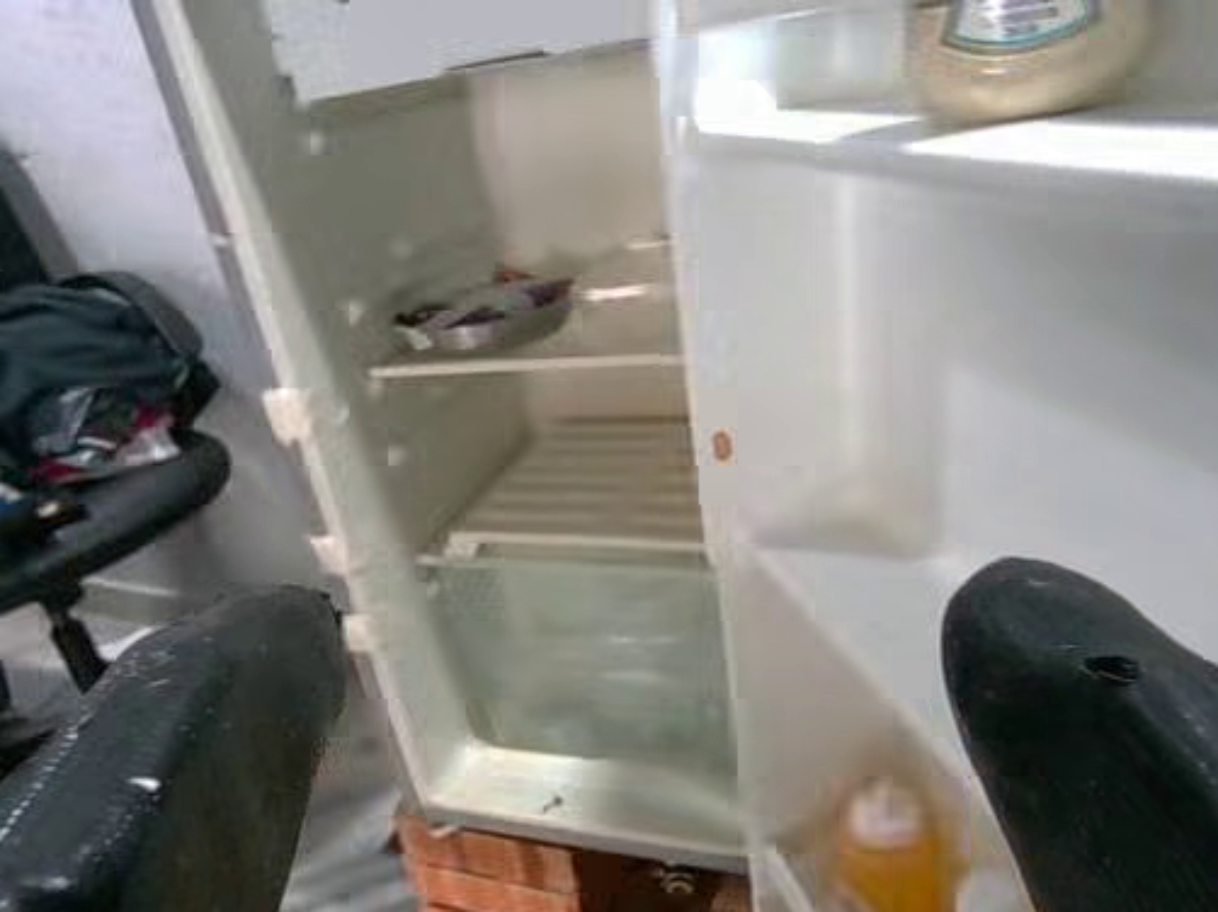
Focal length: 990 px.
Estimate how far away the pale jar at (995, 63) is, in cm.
23.8
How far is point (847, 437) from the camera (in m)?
0.486
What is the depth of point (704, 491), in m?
0.512
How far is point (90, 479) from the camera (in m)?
1.160
